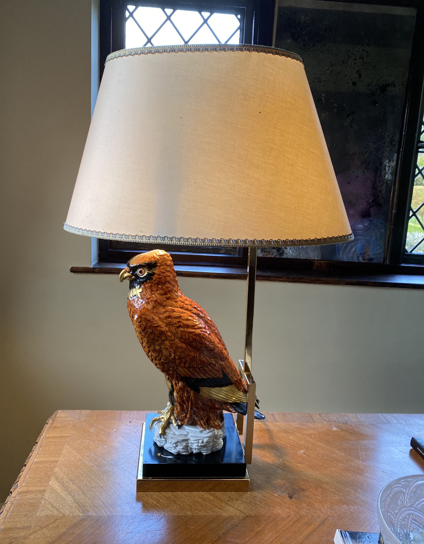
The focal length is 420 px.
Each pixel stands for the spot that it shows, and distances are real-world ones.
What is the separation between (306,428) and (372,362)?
71 centimetres

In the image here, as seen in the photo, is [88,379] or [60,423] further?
[88,379]

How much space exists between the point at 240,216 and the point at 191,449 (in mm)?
526

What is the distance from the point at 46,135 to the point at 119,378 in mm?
904

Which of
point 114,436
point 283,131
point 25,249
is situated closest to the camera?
point 283,131

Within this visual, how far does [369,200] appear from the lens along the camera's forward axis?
1.72 m

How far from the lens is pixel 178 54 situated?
0.56 metres

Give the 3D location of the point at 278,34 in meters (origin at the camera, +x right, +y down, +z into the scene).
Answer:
(0.25, -0.89, 1.57)

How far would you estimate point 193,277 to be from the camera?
1530 mm

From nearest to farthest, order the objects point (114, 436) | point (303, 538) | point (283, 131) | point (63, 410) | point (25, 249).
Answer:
point (283, 131), point (303, 538), point (114, 436), point (63, 410), point (25, 249)

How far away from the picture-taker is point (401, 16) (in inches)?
63.1

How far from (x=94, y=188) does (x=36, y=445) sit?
0.65m

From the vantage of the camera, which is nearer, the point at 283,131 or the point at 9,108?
the point at 283,131

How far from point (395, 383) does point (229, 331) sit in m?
0.71

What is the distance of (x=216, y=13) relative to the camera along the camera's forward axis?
1562 millimetres

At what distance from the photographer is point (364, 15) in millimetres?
1594

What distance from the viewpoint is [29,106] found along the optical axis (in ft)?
4.49

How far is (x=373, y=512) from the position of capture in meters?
0.78

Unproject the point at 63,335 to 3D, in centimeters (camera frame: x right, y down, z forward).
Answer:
(-54, 23, 154)

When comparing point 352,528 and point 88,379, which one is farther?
point 88,379

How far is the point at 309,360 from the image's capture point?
1634 mm

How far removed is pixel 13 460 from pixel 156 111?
158cm

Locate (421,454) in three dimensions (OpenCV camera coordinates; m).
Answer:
(0.48, 0.42, 0.97)
